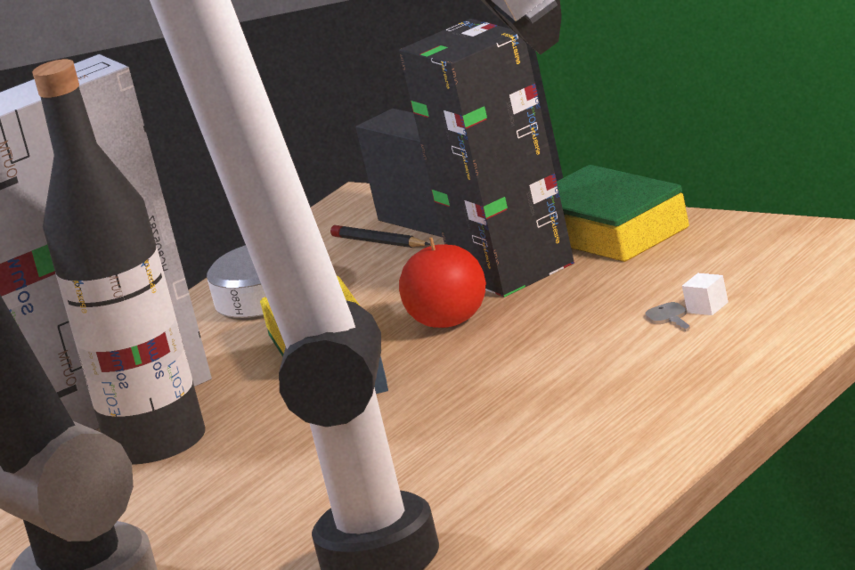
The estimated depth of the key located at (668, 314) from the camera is 2.6 metres.
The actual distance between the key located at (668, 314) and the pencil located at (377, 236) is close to 0.3 metres.
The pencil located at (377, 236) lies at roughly 2.8 metres from the camera.
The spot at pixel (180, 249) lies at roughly 4.9 metres from the camera.
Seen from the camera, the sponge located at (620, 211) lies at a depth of 2.7 metres.
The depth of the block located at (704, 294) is 2.6 metres.
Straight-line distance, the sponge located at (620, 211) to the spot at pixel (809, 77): 0.4 metres.
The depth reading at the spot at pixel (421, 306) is 2.6 metres.
